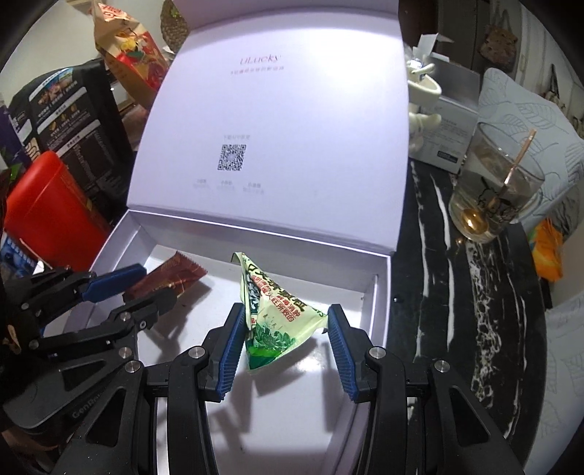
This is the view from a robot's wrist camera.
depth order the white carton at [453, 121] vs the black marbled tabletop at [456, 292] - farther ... the white carton
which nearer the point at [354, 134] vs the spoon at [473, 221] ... the point at [354, 134]
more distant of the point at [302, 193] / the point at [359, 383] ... the point at [302, 193]
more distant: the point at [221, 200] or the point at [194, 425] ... the point at [221, 200]
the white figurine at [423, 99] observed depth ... 13.2 centimeters
